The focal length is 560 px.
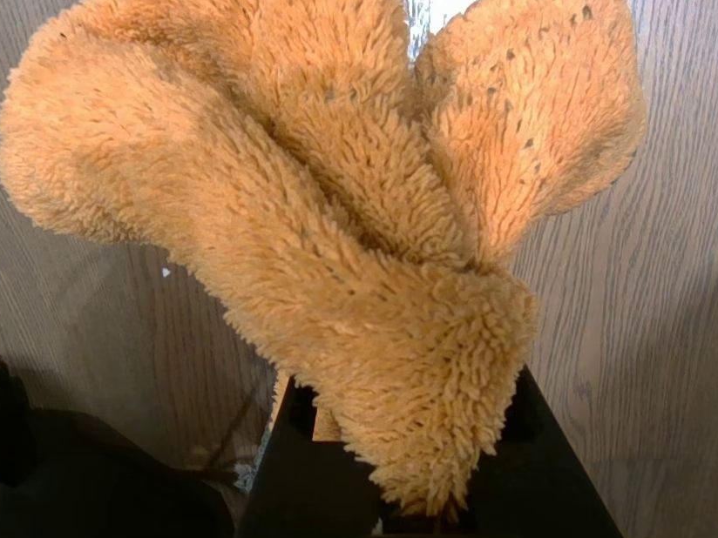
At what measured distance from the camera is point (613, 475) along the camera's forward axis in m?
0.572

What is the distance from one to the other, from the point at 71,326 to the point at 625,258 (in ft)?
1.575

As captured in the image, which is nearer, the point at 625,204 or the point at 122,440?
the point at 625,204

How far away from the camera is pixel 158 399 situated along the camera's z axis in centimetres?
50.9

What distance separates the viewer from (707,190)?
460 mm

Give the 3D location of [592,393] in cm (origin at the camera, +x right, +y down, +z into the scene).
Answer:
(21.9, 11.8, 52.9)

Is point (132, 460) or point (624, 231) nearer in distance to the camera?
point (624, 231)

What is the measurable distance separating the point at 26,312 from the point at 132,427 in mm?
141

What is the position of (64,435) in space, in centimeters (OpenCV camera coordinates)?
(-28.2, 15.9, 51.9)

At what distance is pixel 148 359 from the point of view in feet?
1.621

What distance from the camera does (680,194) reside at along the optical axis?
45.9 cm

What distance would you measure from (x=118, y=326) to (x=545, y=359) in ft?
1.255

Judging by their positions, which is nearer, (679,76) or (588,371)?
(679,76)

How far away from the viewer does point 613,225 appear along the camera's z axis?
1.527ft

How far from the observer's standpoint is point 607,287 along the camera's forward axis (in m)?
0.487

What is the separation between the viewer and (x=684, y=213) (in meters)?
0.466

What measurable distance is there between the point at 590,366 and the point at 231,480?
36.1 centimetres

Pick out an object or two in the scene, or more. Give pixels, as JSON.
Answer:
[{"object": "cloth", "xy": [315, 197]}]
